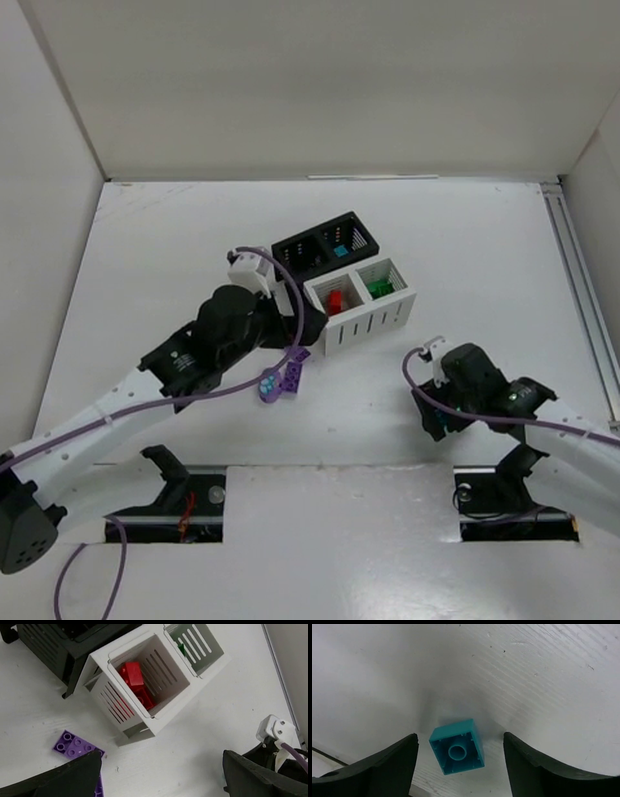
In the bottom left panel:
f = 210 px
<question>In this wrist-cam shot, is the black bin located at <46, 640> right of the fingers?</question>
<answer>No.</answer>
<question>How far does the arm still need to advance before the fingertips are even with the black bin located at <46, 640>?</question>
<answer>134 millimeters.</answer>
